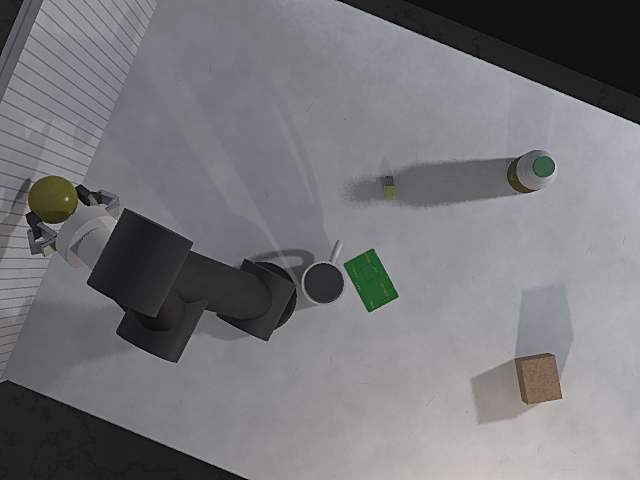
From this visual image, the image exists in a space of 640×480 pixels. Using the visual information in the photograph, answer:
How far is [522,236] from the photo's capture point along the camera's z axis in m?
2.002

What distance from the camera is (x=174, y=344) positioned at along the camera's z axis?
151.5cm

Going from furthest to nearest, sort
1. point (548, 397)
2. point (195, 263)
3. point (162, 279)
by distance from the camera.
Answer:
point (548, 397)
point (195, 263)
point (162, 279)

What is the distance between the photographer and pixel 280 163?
2003 mm

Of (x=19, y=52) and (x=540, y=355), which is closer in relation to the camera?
(x=19, y=52)

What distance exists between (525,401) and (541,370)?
0.185 feet

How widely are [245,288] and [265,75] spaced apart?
0.477 m

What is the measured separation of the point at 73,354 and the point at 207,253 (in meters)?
0.260

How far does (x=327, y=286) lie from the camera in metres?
1.996

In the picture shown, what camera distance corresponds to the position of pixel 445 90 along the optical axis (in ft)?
6.581

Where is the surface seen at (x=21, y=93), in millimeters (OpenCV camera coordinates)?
(-341, -167, 1471)

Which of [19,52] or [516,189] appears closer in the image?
[19,52]

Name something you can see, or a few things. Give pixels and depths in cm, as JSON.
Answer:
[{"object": "mug", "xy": [324, 280], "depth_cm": 199.6}, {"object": "box", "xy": [538, 378], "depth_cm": 193.9}]

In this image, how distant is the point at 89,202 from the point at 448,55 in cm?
65.5

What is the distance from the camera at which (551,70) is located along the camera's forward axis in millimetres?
2893

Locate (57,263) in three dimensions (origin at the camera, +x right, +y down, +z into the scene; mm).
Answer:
(-408, 37, 2000)

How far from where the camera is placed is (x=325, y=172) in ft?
6.572

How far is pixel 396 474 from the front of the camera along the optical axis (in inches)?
78.54
